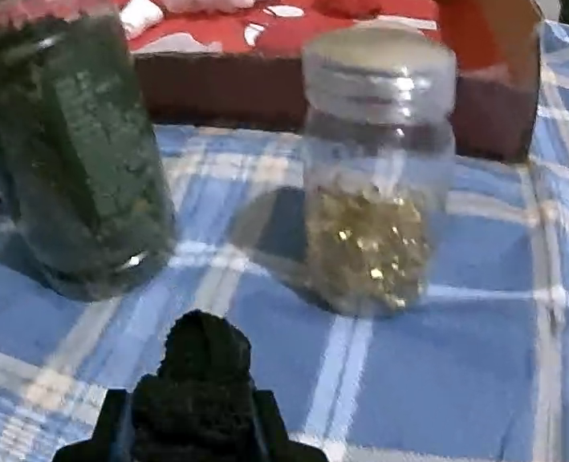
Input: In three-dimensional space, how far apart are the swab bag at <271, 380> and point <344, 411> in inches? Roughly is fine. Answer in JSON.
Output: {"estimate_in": null}
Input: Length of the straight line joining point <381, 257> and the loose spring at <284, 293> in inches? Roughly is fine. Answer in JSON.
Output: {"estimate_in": null}
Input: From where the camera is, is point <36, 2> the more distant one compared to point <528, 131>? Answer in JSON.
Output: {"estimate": false}
